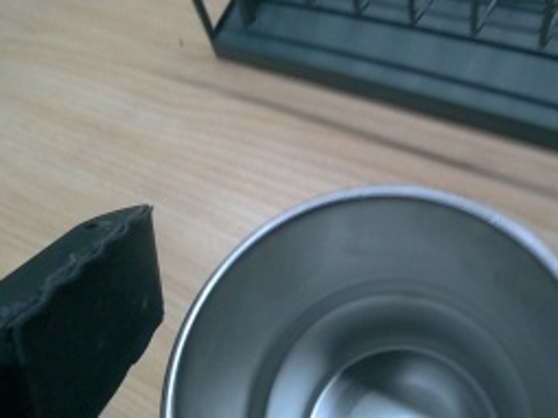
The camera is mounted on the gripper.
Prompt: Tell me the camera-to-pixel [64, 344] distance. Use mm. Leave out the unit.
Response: 67

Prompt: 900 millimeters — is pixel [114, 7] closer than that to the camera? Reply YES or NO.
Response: YES

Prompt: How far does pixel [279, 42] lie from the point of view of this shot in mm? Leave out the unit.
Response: 258

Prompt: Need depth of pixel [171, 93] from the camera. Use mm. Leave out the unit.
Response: 283

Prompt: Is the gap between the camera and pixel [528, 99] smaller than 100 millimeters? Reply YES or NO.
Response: NO

